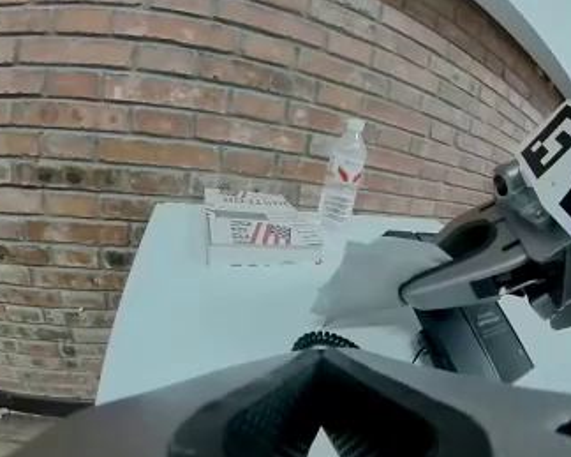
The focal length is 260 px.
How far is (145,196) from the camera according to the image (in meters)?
0.520

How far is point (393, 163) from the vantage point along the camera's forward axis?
670 millimetres

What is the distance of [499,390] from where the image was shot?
57mm

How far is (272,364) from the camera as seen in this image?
97 mm

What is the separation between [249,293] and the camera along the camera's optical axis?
1.009 ft

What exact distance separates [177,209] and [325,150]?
34.7cm

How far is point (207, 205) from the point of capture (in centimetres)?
45.0

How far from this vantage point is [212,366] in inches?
8.05

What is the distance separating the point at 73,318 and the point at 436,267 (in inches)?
30.46

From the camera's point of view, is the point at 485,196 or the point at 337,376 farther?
the point at 485,196

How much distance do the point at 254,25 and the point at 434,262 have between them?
0.531 m

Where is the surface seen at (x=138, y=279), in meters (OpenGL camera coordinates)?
(-0.170, -0.059, -0.289)

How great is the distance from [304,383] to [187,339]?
0.169 meters

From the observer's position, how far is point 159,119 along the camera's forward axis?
471 mm

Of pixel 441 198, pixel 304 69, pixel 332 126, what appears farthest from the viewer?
pixel 441 198

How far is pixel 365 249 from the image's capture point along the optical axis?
0.713ft

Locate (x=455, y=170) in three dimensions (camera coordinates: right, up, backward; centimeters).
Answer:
(55.2, 19.0, -75.3)

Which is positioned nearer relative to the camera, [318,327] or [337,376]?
[337,376]

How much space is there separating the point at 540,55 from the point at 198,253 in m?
1.211

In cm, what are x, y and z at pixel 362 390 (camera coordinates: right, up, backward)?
(2.4, -5.4, -7.8)

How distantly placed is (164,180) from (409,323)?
0.503 metres

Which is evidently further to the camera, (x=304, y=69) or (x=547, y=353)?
(x=304, y=69)

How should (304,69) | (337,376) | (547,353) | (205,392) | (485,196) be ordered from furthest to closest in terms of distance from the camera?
(485,196)
(304,69)
(547,353)
(337,376)
(205,392)
